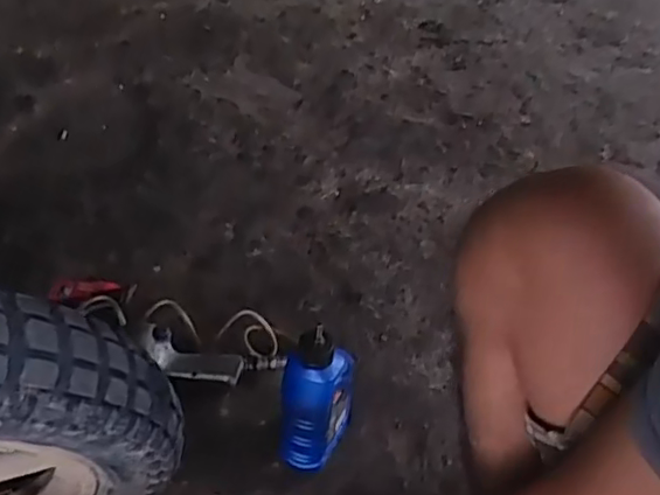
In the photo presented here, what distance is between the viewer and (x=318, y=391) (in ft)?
2.481

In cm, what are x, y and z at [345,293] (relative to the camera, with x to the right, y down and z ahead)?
(2.6, 7.7, 112.9)

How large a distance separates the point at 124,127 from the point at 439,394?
958 mm

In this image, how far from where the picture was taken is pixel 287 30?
2053 millimetres

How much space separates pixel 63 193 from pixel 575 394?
111.7 cm

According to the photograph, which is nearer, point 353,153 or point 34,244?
point 34,244

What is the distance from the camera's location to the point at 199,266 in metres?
1.184

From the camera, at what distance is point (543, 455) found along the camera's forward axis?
1.405 feet

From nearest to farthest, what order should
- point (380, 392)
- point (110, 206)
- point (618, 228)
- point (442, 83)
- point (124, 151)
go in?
point (618, 228) → point (380, 392) → point (110, 206) → point (124, 151) → point (442, 83)

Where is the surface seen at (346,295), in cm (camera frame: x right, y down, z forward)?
(2.8, 8.1, 112.5)

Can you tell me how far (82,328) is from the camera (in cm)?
41.8

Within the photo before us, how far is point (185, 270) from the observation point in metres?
1.173

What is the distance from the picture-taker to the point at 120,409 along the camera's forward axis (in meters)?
0.430

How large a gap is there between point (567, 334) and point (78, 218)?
1.060 meters

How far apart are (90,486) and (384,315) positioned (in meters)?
0.608

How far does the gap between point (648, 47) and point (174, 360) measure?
6.237ft

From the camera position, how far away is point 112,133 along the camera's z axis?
150.7cm

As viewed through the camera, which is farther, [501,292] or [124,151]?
[124,151]

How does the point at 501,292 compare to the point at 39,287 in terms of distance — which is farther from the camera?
the point at 39,287

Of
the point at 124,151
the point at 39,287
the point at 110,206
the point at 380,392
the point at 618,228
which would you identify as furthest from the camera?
the point at 124,151

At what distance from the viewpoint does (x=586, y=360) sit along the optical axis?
39.2 cm

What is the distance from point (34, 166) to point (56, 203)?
16.7 cm

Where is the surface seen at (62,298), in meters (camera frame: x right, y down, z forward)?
(-0.418, 0.080, 1.088)
